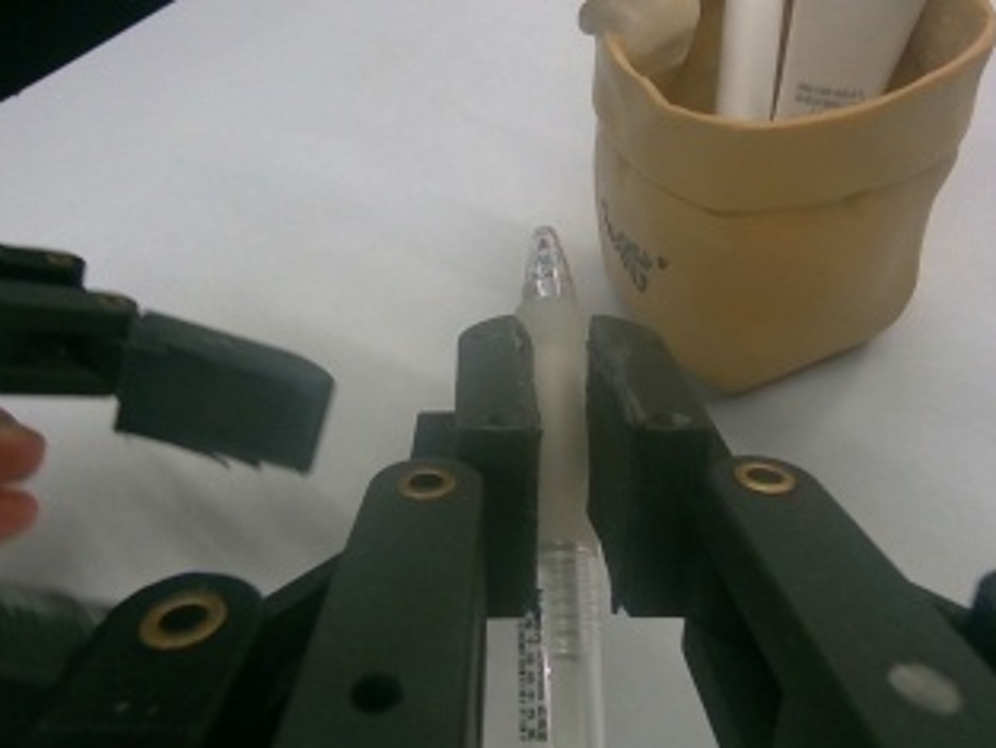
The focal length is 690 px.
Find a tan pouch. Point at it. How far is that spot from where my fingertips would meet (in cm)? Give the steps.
Where the fingertips would meet: pixel (559, 422), depth ≈ 11.2 cm
Tan pouch: pixel (762, 214), depth ≈ 12.6 cm
Forward = object depth - fingertip depth = 12.6 - 11.2 = 1.4 cm
Right of the fingertips ≈ 3.8 cm
Down from the fingertips ≈ -3.7 cm
Distance = √(forward² + right² + down²) = √(1.4² + 3.8² + (-3.7)²) = 5.5 cm
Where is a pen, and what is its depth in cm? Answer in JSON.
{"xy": [558, 628], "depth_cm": 7.9}
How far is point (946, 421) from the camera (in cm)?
15.8
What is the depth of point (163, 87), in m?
0.355
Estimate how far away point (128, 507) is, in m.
0.190
